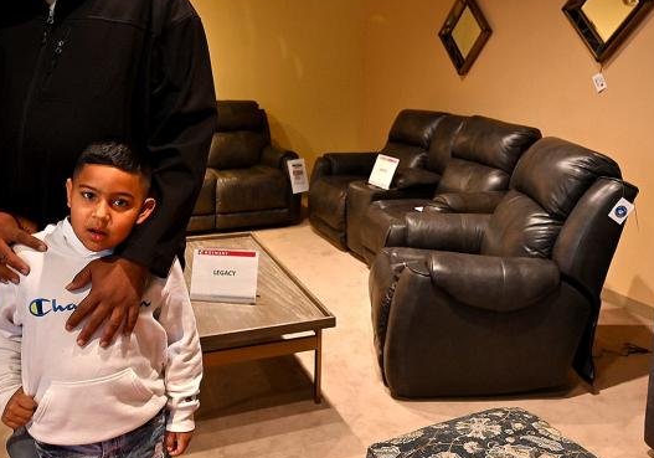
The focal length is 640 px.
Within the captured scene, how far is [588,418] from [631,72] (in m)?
1.82

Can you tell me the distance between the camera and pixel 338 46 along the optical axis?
5833mm

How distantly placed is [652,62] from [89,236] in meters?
2.92

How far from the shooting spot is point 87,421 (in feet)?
4.09

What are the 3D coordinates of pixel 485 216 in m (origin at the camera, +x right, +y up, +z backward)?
(0.77, 0.06, -3.07)

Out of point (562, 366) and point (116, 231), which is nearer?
point (116, 231)

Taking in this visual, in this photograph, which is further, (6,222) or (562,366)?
(562,366)

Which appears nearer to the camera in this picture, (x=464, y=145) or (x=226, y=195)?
(x=464, y=145)

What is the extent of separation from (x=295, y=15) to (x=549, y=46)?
2.60 m

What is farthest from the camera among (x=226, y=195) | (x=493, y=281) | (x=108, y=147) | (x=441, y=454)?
(x=226, y=195)

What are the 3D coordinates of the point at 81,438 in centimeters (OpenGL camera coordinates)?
(-46, -39, -126)

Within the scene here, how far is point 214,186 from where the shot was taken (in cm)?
465

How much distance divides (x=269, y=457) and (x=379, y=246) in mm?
1706

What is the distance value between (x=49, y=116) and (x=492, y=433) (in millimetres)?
1180

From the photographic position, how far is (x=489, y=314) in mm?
2378

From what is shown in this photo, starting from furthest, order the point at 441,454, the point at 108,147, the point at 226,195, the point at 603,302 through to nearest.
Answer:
the point at 226,195, the point at 603,302, the point at 441,454, the point at 108,147

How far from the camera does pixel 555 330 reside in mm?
2437

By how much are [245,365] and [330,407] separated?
49 cm

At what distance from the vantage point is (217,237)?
129 inches

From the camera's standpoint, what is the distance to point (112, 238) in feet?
3.86

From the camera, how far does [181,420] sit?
1336 mm

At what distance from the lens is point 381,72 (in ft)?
18.5

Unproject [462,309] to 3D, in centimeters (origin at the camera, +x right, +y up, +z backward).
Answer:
(50, -30, -237)
